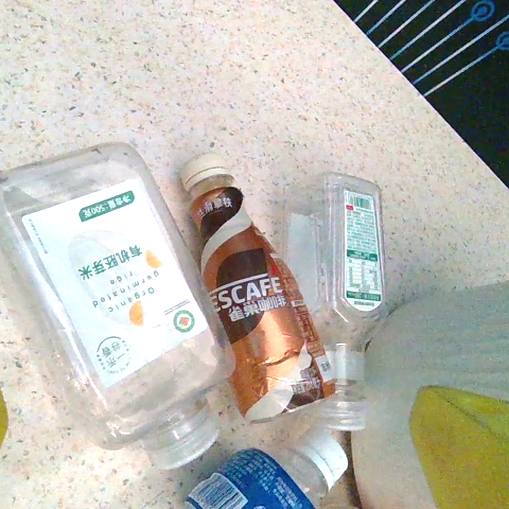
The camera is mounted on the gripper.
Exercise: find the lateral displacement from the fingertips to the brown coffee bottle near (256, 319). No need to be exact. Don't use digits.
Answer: Right three centimetres.
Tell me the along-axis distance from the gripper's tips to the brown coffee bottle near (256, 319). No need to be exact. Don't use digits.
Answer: Twelve centimetres.
